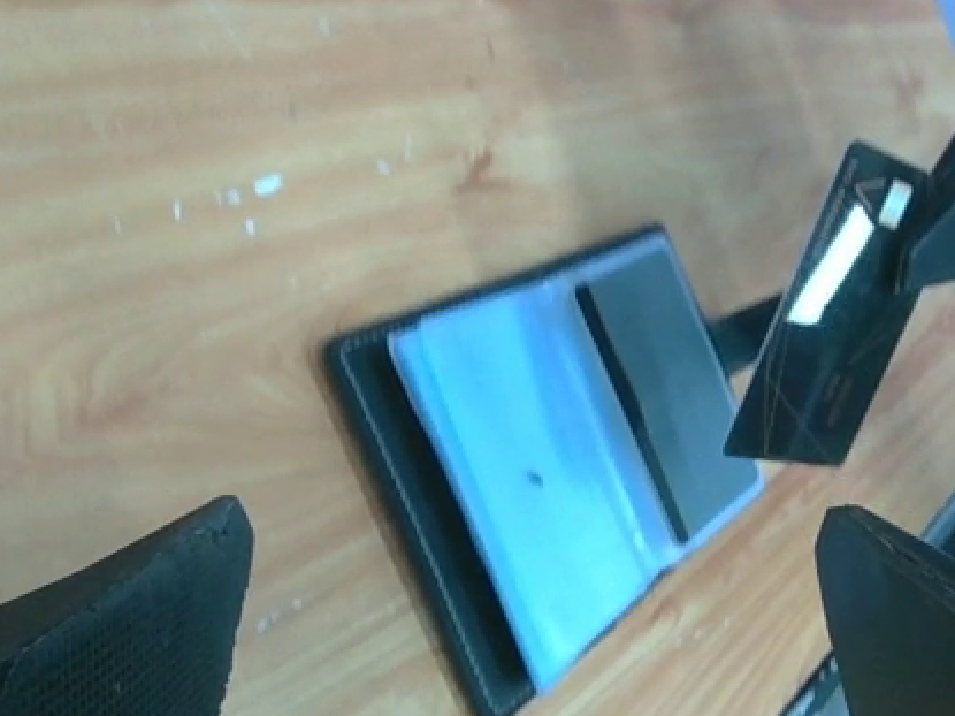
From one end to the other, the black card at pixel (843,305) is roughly 3.3 in.
